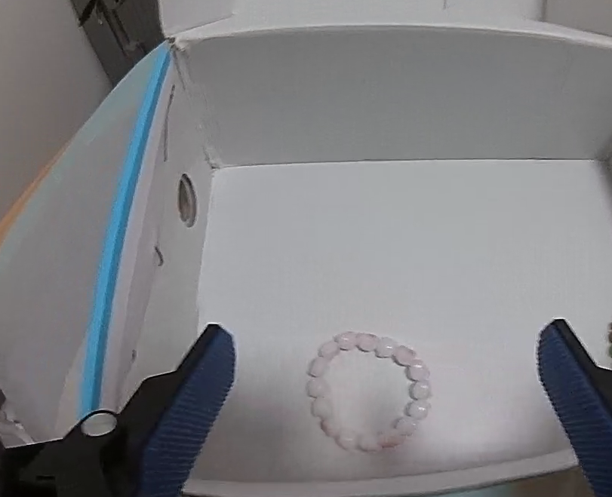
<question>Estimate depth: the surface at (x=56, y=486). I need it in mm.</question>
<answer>roughly 68 millimeters</answer>
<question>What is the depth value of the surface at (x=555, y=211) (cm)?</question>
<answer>roughly 31.1 centimeters</answer>
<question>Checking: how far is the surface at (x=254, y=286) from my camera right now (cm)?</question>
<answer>roughly 30.4 centimeters</answer>
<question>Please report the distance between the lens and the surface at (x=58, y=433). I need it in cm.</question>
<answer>roughly 29.5 centimeters</answer>
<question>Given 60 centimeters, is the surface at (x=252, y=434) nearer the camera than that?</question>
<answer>yep</answer>
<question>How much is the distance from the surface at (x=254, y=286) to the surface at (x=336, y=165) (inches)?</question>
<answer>roughly 4.4 inches</answer>
